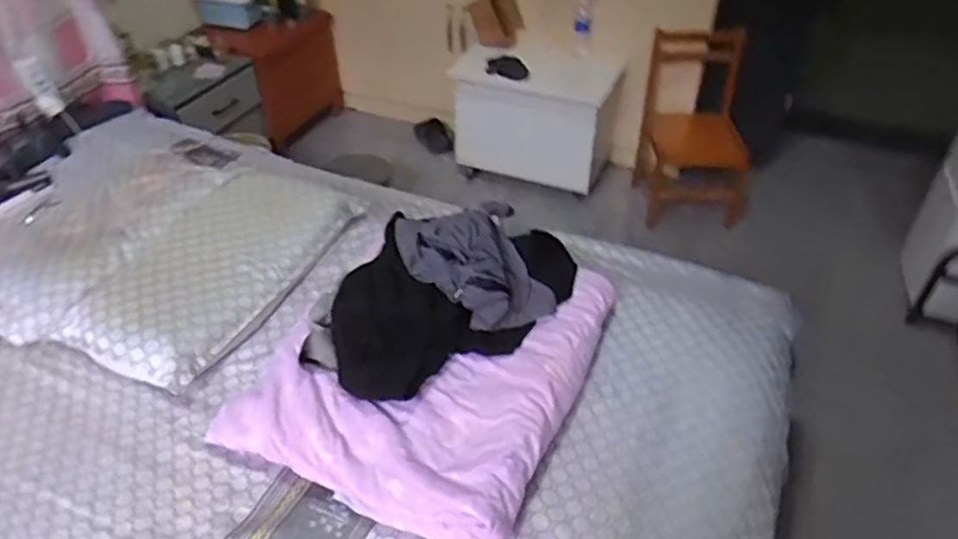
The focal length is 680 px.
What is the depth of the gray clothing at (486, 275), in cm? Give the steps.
Edges: (394, 223), (555, 310)
True size ≈ 38.9 cm
Size in pixels = √((555 - 394)² + (310 - 223)²) = 183 px
Distance = focal length · true size / size in pixels = 680 · 38.9 / 183 = 144.5 cm
